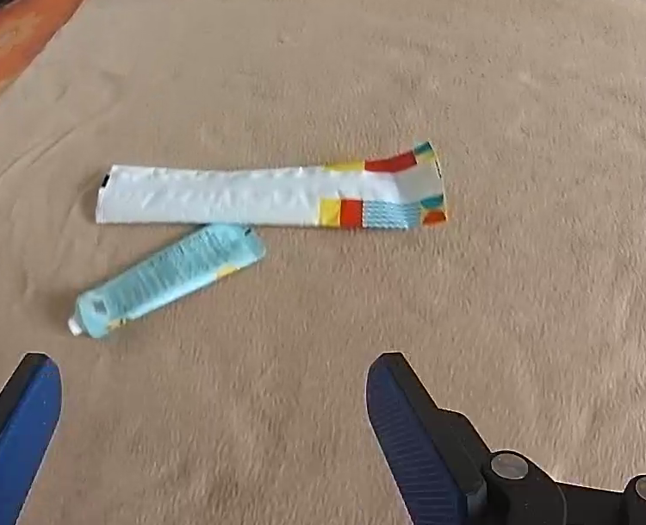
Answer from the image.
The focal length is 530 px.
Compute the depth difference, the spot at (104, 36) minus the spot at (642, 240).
170 millimetres

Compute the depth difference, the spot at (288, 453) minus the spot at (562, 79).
-97 millimetres

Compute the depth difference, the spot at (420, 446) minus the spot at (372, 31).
-265 millimetres

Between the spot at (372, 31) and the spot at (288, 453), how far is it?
287 millimetres

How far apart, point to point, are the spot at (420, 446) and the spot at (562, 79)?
297 millimetres

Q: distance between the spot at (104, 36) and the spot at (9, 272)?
248 millimetres

